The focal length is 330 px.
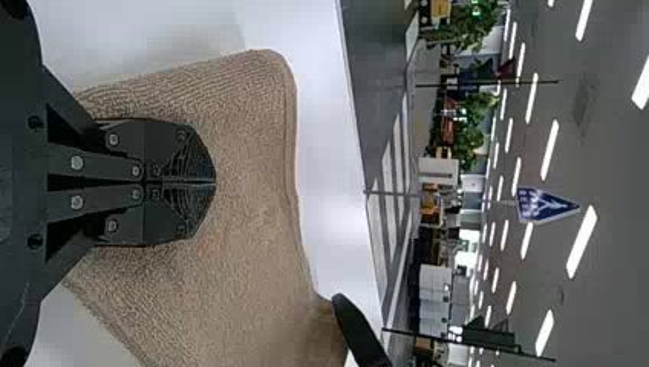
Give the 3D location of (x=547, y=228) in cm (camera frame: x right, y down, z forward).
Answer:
(415.5, 86.9, 613.7)

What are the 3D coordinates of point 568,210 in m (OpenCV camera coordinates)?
(2.146, 0.248, 2.888)

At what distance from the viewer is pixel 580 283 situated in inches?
178.33

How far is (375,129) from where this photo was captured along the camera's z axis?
4.270 meters

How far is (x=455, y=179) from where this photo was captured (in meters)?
7.612

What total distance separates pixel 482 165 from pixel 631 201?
815.8cm

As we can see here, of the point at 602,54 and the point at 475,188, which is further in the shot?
the point at 475,188

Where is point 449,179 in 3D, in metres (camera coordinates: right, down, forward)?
(2.872, -0.057, 7.636)

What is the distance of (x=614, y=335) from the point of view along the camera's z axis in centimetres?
361.4

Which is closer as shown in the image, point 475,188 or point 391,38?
point 391,38

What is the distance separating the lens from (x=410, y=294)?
28.489ft

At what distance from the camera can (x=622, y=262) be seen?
3.536 meters

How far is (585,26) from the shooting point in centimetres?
497.6

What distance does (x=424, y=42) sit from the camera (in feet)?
26.209

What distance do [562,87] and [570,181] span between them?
1842mm

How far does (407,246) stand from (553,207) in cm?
521.3

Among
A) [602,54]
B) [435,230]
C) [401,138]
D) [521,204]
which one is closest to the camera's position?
[521,204]

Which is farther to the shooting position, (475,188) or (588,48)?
(475,188)

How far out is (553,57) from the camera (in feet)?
21.407

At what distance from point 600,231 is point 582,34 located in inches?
122.03

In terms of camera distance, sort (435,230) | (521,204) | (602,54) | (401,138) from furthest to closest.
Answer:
(435,230), (401,138), (602,54), (521,204)

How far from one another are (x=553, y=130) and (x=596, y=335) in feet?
12.035

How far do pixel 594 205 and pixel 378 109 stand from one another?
3.075 m
